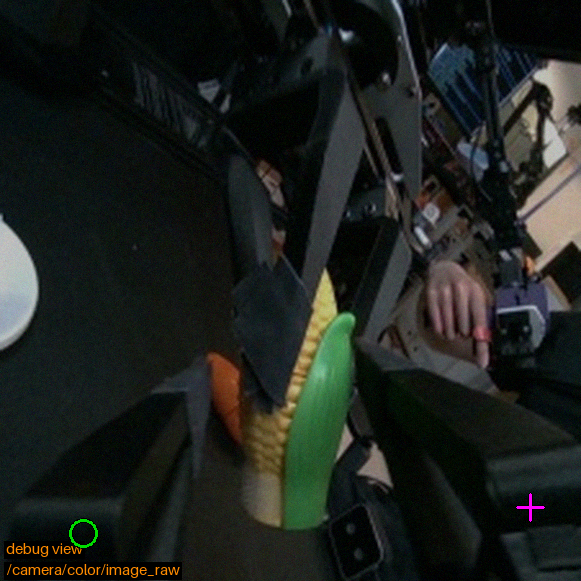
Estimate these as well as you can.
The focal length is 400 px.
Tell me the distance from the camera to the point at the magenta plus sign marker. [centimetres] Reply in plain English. The depth is 7.3 cm.
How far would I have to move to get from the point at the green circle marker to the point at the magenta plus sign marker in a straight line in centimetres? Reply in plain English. Roughly 7.9 cm in a straight line.
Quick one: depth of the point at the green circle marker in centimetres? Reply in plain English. I'd estimate 6.7 cm.
